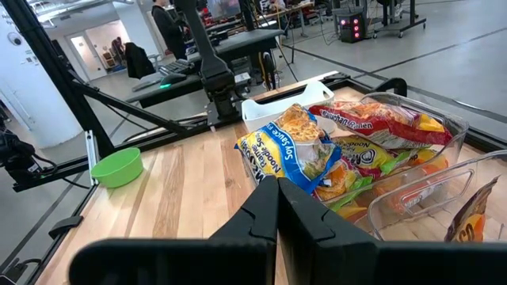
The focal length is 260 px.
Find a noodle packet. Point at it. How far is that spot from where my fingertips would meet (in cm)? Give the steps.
Where the fingertips would meet: at (278, 188), depth ≈ 10.9 cm
Noodle packet: at (398, 127), depth ≈ 27.8 cm
Forward = object depth − fingertip depth = 27.8 − 10.9 = 16.9 cm
Right of the fingertips ≈ 14.7 cm
Down from the fingertips ≈ -3.7 cm
Distance = √(forward² + right² + down²) = √(16.9² + 14.7² + (-3.7)²) = 22.7 cm
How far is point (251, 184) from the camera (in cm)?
47.4
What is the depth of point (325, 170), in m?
0.282
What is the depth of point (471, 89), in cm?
228.5
